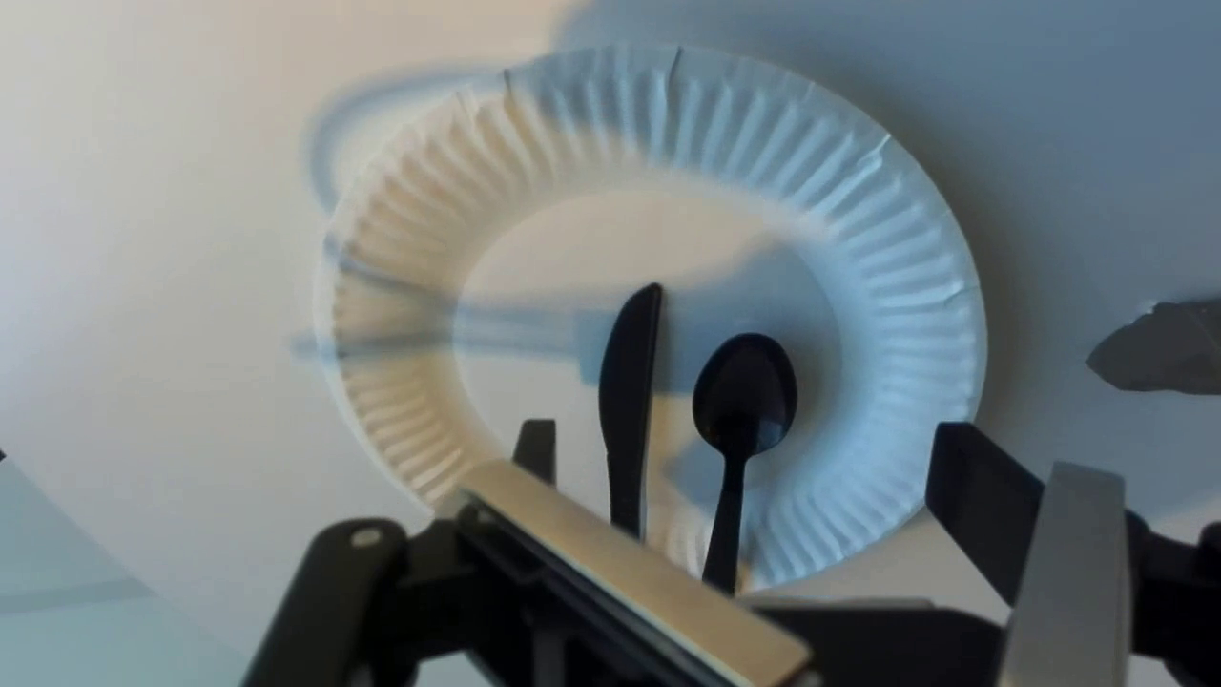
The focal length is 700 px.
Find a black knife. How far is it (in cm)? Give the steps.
Pixel: (629, 411)
Edge pixels: (598, 407), (650, 412)
Apparent size = sqrt((650 - 598)^2 + (412 - 407)^2) = 52 px
Actual size ≈ 1.9 cm
Distance = focal length * actual size / apparent size = 700 * 1.9 / 52 = 25.6 cm
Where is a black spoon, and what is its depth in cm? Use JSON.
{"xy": [744, 396], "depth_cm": 23.9}
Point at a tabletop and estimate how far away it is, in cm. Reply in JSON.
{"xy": [173, 287], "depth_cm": 26.7}
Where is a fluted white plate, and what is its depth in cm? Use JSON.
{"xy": [920, 315], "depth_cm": 21.6}
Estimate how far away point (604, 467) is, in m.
0.284
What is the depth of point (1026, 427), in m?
0.249
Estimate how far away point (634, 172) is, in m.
0.211
